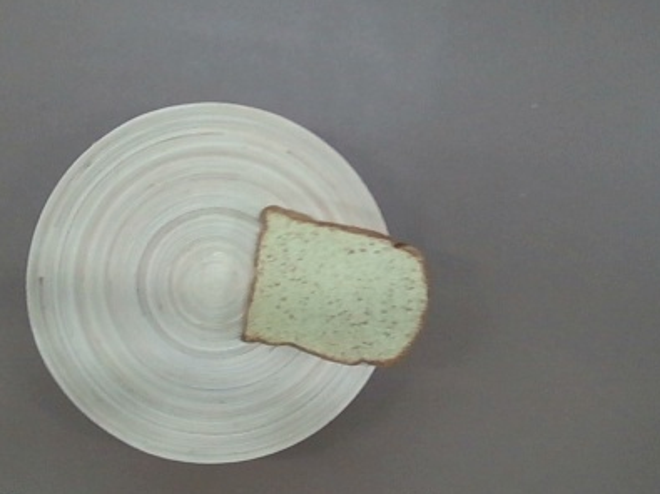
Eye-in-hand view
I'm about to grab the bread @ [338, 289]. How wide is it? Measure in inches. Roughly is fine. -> 6 in or so.
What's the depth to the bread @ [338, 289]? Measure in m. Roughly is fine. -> It's roughly 0.52 m from the lens.
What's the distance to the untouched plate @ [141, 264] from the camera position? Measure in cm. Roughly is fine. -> The camera is 55 cm from the untouched plate @ [141, 264].
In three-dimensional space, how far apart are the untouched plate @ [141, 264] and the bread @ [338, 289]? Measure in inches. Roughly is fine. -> approx 7 in
